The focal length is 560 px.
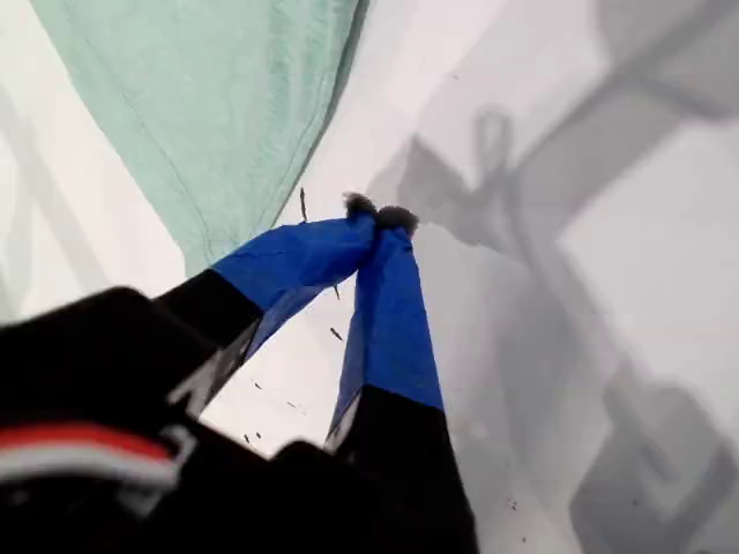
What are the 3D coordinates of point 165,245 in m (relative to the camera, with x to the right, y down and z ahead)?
(-0.109, -0.018, 0.309)

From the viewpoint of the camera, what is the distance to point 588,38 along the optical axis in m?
0.150

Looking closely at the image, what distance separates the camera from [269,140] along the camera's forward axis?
0.226m

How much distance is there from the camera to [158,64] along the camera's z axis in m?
0.256

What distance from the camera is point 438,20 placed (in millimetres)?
175

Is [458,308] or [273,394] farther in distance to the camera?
[273,394]

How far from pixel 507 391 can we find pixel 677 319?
0.057 meters

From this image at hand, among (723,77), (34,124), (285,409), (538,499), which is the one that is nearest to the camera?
(723,77)

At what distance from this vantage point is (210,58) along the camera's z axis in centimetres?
23.3

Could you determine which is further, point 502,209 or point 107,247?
point 107,247

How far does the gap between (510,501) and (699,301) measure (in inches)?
3.62

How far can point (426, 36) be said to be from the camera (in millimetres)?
179

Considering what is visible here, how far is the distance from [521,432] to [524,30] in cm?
12.3

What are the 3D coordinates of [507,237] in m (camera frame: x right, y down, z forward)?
(0.044, -0.012, 0.175)

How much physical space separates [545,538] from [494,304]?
3.12 inches

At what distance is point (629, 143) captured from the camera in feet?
0.487

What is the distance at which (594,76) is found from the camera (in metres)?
0.151

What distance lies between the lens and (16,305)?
1.556 ft

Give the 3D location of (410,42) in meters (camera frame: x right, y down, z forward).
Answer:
(0.014, -0.076, 0.183)

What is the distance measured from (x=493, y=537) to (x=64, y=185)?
0.333 metres

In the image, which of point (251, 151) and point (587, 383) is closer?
point (587, 383)

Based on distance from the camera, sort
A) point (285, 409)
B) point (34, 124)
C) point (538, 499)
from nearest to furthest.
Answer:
1. point (538, 499)
2. point (285, 409)
3. point (34, 124)

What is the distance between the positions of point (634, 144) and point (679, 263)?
33mm
